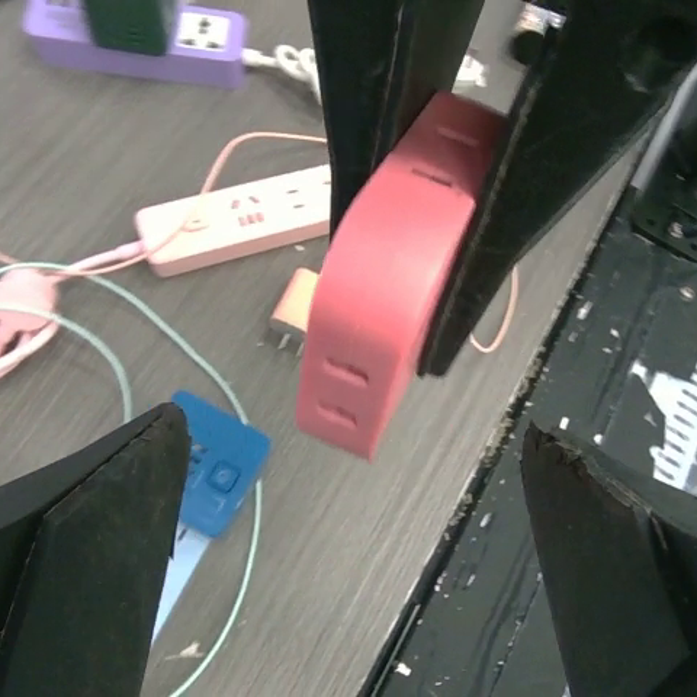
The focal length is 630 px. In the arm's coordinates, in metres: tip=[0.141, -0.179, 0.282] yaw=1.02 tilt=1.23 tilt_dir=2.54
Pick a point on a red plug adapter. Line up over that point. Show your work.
Red plug adapter: pixel (392, 276)
Spot straight below the gripper: (355, 427)
Offset right in the image ~ -0.002 m
Offset up in the image ~ 0.009 m
Image right, in the arm's axes = (cos(yaw), sin(yaw)) = (cos(1.02), sin(1.02)) = (0.523, 0.852)
Image up, in the arm's axes = (-sin(yaw), cos(yaw)) = (-0.852, 0.523)
Move = offset right * image right + offset up * image up = -0.002 * (0.523, 0.852) + 0.009 * (-0.852, 0.523) = (-0.009, 0.003) m
New position = tip + move = (0.141, -0.179) + (-0.009, 0.003) = (0.132, -0.176) m
Length of the move = sqrt((-0.009)**2 + 0.003**2) = 0.009 m
Lined up to begin with (within 0.02 m)? 0.009 < 0.02, so yes
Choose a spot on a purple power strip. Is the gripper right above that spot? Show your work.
Purple power strip: pixel (206, 66)
Spot straight below the gripper: (355, 427)
Offset right in the image ~ -0.089 m
Offset up in the image ~ 0.338 m
Image right, in the arm's axes = (cos(yaw), sin(yaw)) = (cos(1.02), sin(1.02)) = (0.523, 0.852)
Image up, in the arm's axes = (-sin(yaw), cos(yaw)) = (-0.852, 0.523)
Move = offset right * image right + offset up * image up = -0.089 * (0.523, 0.852) + 0.338 * (-0.852, 0.523) = (-0.335, 0.101) m
New position = tip + move = (0.141, -0.179) + (-0.335, 0.101) = (-0.194, -0.078) m
Length of the move = sqrt((-0.335)**2 + 0.101**2) = 0.350 m
Lined up (within 0.02 m)? 0.350 >= 0.02, so no
